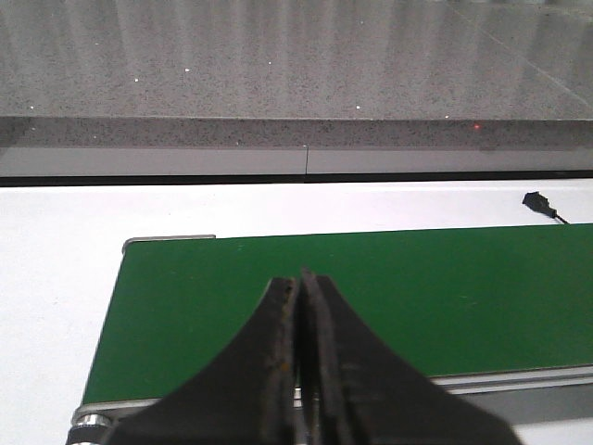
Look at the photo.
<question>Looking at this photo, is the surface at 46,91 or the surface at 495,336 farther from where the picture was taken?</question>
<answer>surface at 46,91</answer>
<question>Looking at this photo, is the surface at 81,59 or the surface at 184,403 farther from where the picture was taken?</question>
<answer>surface at 81,59</answer>
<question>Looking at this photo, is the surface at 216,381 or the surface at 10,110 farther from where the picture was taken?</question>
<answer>surface at 10,110</answer>
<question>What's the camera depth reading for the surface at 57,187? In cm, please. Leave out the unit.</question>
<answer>57.8</answer>
